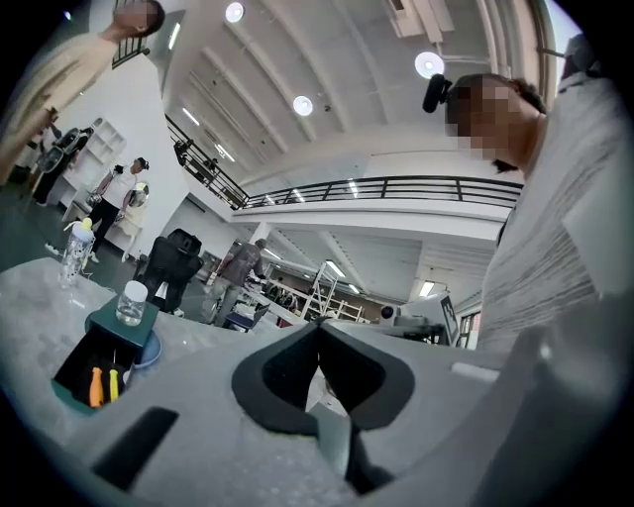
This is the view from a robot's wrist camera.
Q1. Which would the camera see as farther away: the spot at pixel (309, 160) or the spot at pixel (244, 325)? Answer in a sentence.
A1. When the spot at pixel (309, 160) and the spot at pixel (244, 325) are compared by camera distance, the farther is the spot at pixel (309, 160).

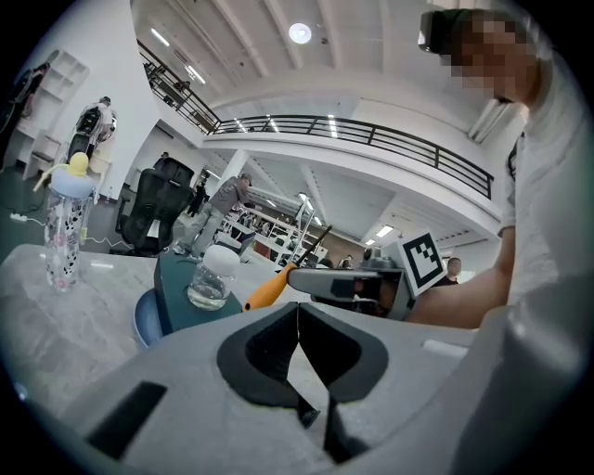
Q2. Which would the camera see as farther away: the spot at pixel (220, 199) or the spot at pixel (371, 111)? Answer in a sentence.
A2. When the spot at pixel (220, 199) and the spot at pixel (371, 111) are compared by camera distance, the farther is the spot at pixel (371, 111).

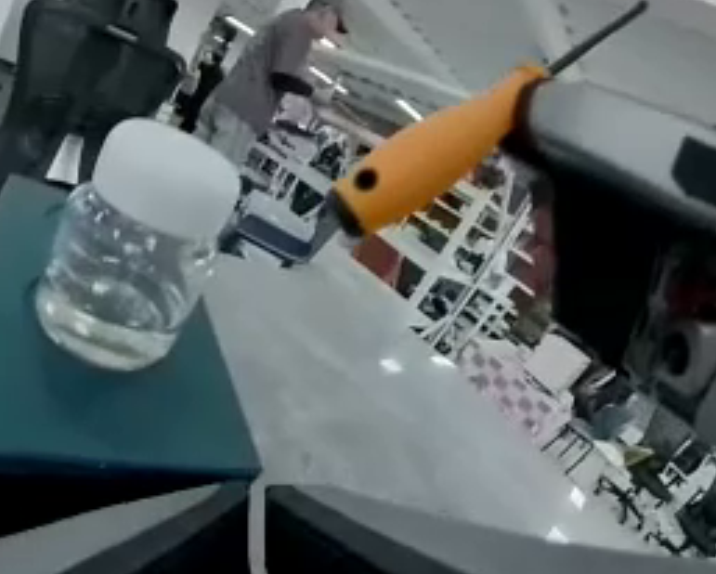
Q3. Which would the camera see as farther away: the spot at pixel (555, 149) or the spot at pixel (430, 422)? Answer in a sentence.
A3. When the spot at pixel (555, 149) and the spot at pixel (430, 422) are compared by camera distance, the farther is the spot at pixel (430, 422).

